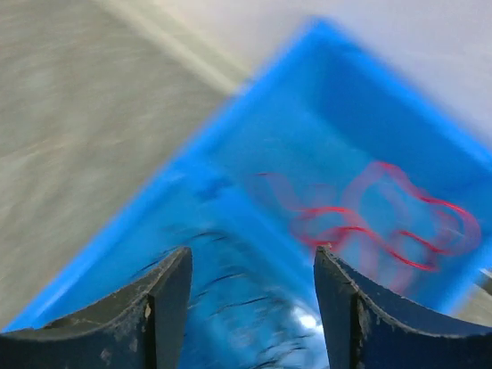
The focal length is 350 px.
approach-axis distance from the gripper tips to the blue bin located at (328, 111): 206 millimetres
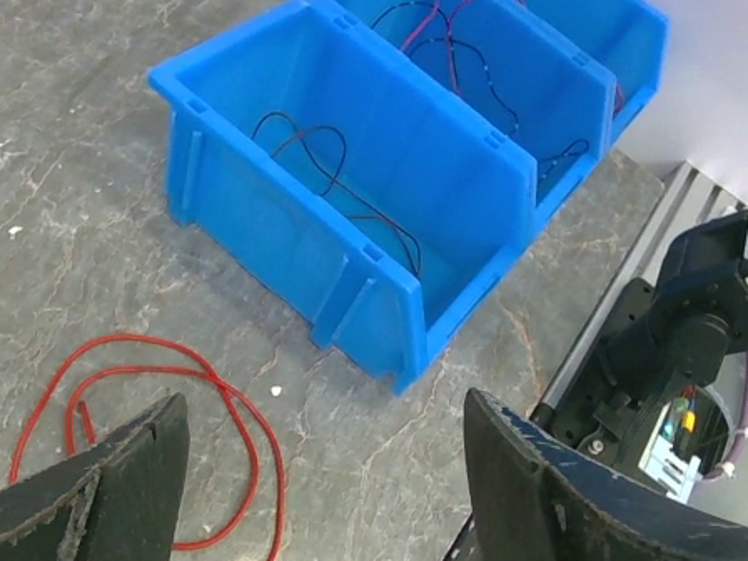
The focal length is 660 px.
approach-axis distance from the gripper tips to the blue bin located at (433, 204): 309 millimetres
